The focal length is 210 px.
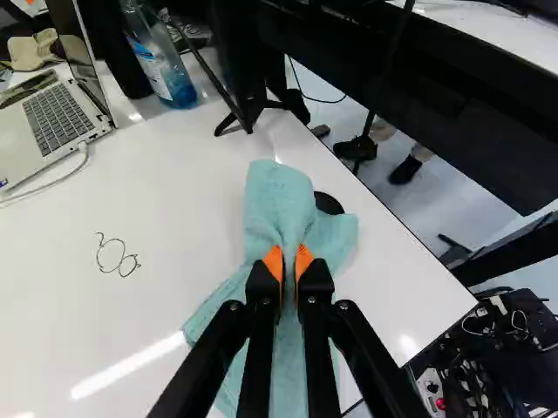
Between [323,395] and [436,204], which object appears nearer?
[323,395]

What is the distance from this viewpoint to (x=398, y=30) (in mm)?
239

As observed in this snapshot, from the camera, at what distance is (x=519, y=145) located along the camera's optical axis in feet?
0.777

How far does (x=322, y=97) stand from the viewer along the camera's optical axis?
1.729 m

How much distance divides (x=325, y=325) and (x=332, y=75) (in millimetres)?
500

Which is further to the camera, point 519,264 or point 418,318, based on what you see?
point 519,264

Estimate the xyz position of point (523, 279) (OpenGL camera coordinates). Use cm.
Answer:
(112.8, -29.8, -96.4)

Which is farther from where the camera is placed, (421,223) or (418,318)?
(421,223)

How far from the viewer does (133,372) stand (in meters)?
0.206

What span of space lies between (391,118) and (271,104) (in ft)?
0.725

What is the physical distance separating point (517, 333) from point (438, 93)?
2.891 ft

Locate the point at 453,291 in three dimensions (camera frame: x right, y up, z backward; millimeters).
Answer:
(188, -84, -234)

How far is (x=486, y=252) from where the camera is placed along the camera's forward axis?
18.87 inches

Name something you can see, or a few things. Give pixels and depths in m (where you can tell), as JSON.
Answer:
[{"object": "bottle", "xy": [160, 59], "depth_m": 0.358}, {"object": "dark scribble", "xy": [124, 263], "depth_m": 0.265}, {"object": "towel", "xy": [276, 202]}, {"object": "laptop", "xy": [59, 119], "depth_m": 0.414}]

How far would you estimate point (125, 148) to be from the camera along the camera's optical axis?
1.241 ft

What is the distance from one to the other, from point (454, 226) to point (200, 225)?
1311 mm

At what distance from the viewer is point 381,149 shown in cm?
141.8

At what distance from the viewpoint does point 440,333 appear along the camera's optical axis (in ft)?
0.700
